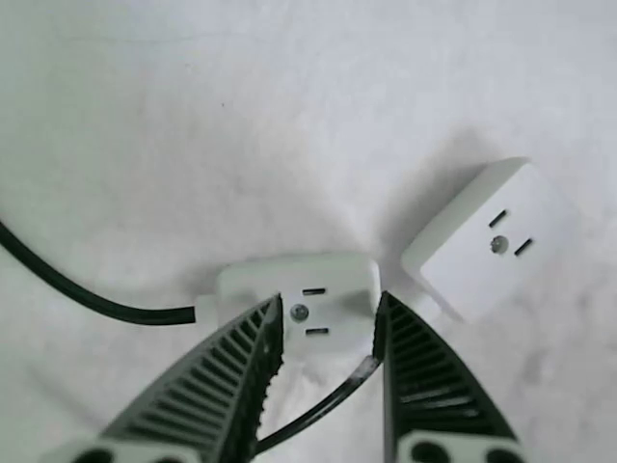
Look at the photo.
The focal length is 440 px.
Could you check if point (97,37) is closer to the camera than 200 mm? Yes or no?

Yes

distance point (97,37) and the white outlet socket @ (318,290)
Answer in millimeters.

Straight line: 98 mm.

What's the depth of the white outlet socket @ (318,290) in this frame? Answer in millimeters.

The depth is 124 mm.

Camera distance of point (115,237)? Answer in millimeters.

Around 137 mm.

